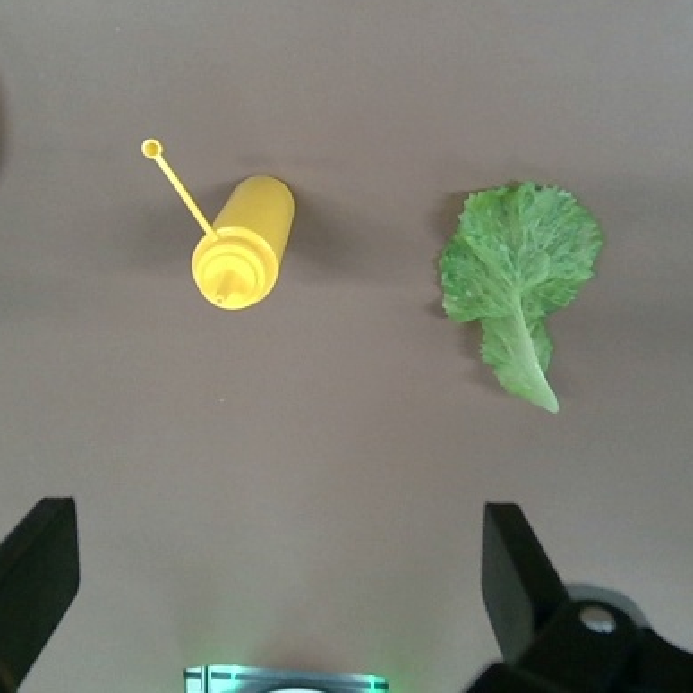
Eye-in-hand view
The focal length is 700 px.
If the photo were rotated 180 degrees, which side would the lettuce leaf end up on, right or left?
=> left
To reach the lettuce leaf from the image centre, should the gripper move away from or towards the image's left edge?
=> away from
